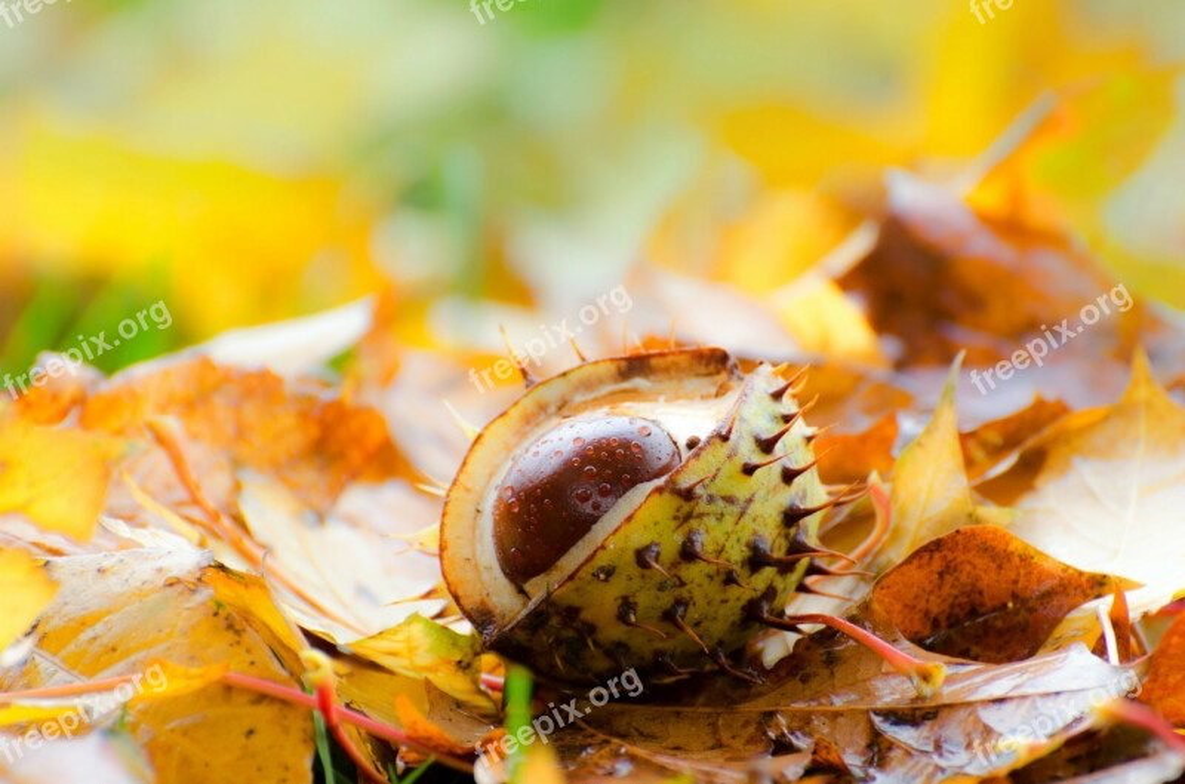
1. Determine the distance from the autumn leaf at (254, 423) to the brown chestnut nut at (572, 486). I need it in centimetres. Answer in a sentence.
I get 8.7 centimetres.
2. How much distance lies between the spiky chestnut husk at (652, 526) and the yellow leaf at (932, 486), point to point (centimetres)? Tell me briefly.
Best guess: 4.8 centimetres.
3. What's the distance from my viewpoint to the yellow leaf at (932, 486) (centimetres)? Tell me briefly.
26.0 centimetres.
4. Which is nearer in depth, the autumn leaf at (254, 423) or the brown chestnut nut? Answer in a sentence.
I'd say the brown chestnut nut.
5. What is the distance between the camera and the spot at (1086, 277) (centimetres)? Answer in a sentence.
Its depth is about 36.0 centimetres.
